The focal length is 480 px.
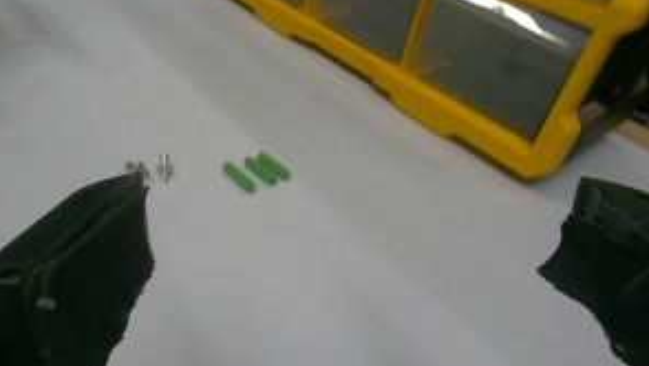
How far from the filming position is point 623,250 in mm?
80

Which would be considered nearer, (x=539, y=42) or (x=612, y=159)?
(x=539, y=42)

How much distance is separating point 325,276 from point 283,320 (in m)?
0.034

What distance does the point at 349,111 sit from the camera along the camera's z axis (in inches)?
14.57

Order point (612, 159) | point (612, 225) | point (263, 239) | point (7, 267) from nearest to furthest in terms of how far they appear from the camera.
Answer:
point (7, 267), point (612, 225), point (263, 239), point (612, 159)

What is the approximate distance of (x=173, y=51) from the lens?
0.395m

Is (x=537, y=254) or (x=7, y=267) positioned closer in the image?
(x=7, y=267)

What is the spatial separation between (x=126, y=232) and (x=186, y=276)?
15.2 cm

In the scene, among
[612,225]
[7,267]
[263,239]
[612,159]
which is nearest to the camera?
[7,267]

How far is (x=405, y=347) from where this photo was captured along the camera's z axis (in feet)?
0.707

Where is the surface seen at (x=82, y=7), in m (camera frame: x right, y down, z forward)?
(-0.225, -0.163, 0.431)

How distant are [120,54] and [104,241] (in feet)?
1.145

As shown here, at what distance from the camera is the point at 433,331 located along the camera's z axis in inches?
8.87

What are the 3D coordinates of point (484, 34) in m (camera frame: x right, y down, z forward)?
(0.107, -0.100, 0.324)

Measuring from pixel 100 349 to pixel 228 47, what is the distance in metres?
0.379

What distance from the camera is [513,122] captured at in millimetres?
331

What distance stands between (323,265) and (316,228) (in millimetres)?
27

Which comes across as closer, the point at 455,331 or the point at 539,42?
the point at 455,331

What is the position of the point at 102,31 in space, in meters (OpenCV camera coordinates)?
(-0.192, -0.131, 0.403)

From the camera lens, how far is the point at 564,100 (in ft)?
0.956

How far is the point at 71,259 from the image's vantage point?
6.6 centimetres

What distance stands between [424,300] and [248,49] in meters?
0.283

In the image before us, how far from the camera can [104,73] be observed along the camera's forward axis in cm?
34.9
